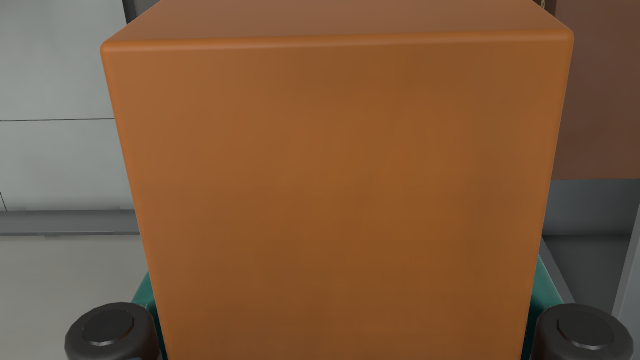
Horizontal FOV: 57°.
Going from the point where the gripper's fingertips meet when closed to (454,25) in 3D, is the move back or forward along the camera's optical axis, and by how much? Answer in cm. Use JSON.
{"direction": "back", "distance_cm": 6.8}

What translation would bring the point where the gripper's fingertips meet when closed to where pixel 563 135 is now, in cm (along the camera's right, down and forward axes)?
(11.3, -4.1, 15.1)

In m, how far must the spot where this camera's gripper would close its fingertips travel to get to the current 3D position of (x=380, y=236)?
0.059

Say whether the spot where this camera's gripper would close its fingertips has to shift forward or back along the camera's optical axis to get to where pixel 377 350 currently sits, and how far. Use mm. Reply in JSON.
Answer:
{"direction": "back", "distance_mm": 48}

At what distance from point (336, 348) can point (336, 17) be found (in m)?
0.048

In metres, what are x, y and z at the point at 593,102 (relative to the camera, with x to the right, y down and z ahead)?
(0.130, -0.037, 0.277)

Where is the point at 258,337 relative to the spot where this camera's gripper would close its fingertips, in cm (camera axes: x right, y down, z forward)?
(-1.5, 0.4, -4.8)

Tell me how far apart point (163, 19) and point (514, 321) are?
6.3 centimetres

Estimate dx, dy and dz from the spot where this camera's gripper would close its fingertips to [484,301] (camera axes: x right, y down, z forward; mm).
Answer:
(17, -3, -53)

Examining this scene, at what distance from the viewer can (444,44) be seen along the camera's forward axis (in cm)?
6.5

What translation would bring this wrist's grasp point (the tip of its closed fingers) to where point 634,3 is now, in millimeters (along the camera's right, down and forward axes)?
(131, -96, 120)

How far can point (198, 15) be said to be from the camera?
0.253 ft

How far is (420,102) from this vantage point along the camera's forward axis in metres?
0.068

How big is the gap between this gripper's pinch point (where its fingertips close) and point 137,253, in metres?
1.110

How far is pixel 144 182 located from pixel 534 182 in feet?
0.161

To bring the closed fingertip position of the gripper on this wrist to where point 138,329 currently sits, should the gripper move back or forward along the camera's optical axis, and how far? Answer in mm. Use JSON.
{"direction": "back", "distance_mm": 35}

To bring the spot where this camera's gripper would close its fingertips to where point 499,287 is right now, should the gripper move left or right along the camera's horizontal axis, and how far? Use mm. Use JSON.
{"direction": "right", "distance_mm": 19}

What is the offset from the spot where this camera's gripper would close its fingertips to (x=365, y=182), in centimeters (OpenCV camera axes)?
(0.0, -1.9, -6.1)

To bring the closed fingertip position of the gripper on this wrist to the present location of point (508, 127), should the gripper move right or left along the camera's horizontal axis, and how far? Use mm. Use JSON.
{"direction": "right", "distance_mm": 17}

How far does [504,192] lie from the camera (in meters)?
0.073
